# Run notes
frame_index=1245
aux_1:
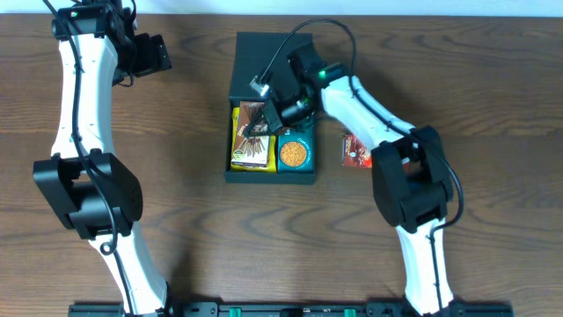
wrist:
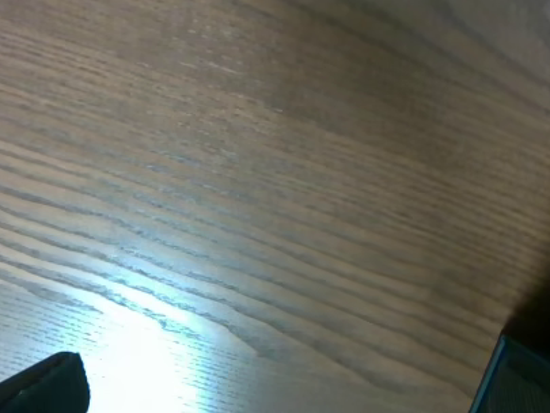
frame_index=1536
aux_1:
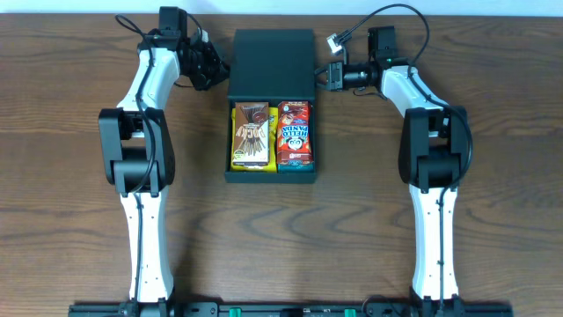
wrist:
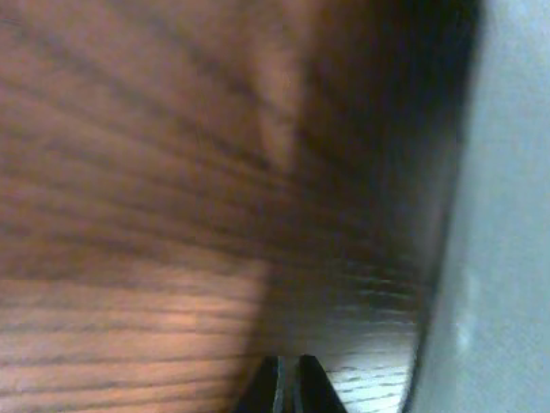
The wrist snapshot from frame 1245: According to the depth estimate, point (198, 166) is 25.5cm from the camera.
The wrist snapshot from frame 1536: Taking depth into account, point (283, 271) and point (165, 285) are 3.9cm apart.
